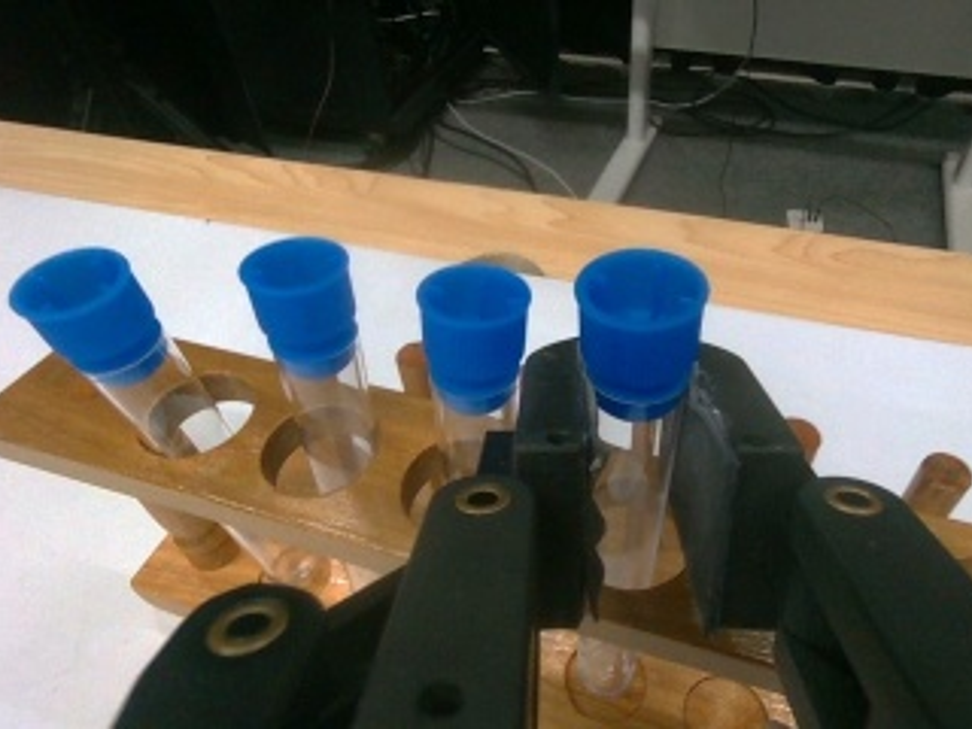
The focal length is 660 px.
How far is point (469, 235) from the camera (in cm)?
36.3
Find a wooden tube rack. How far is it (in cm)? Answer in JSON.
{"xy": [47, 423], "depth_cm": 13.4}
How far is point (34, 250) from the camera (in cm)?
32.8
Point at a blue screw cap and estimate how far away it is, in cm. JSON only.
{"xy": [80, 296], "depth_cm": 10.3}
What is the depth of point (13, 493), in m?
0.225
